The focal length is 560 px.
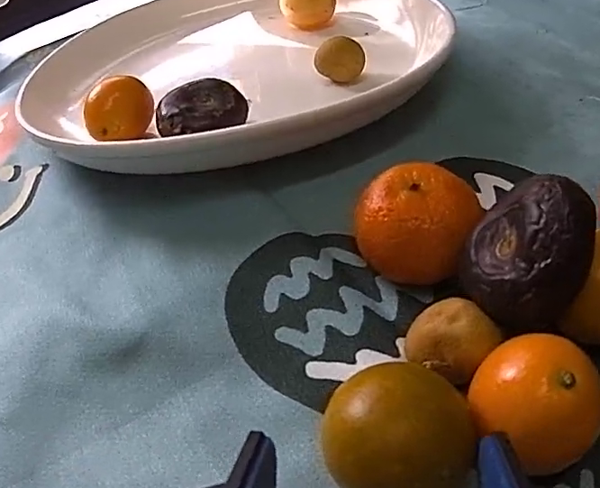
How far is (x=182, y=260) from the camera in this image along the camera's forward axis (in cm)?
21.1

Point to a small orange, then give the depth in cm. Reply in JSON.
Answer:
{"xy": [538, 403], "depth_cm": 11.6}

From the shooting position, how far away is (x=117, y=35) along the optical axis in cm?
36.6

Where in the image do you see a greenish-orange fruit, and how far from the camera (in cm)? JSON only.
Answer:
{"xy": [399, 439], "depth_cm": 11.7}

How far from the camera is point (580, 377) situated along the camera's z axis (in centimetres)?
11.8

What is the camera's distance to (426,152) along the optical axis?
9.74 inches

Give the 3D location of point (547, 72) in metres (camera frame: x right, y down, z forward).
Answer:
(0.145, -0.107, 0.300)

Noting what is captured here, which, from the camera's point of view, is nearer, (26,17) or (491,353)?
(491,353)

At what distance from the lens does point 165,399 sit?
0.17m

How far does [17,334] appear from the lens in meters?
0.19

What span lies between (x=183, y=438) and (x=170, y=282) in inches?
2.55

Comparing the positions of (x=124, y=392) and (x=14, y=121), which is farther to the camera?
(x=14, y=121)

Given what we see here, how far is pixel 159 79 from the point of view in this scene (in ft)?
1.09

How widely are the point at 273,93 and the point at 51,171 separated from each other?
0.415 ft

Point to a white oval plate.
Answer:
[401,69]

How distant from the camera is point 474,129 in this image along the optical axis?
26.0 cm

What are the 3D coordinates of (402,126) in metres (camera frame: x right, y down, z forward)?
(0.049, -0.058, 0.266)

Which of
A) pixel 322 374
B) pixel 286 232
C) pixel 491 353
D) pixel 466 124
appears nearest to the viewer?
pixel 491 353

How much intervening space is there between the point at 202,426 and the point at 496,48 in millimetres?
294

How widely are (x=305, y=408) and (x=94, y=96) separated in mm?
184
